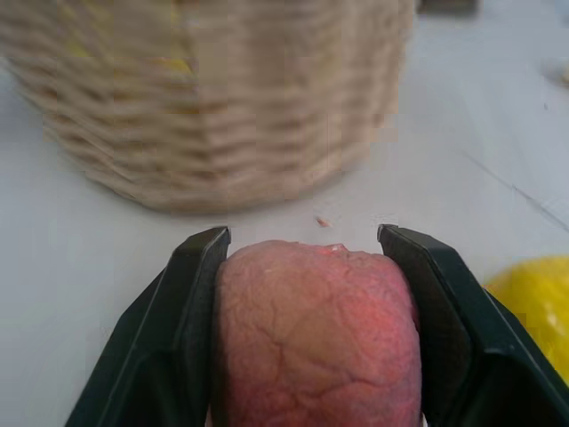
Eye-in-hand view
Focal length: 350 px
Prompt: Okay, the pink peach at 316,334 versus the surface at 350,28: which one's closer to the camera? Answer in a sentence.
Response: Pretty sure it's the pink peach at 316,334.

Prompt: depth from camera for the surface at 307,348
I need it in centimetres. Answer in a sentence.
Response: The depth is 5.8 centimeters.

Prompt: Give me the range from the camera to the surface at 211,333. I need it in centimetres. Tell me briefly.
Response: Depth: 6.8 centimeters.

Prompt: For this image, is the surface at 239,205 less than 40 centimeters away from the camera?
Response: yep

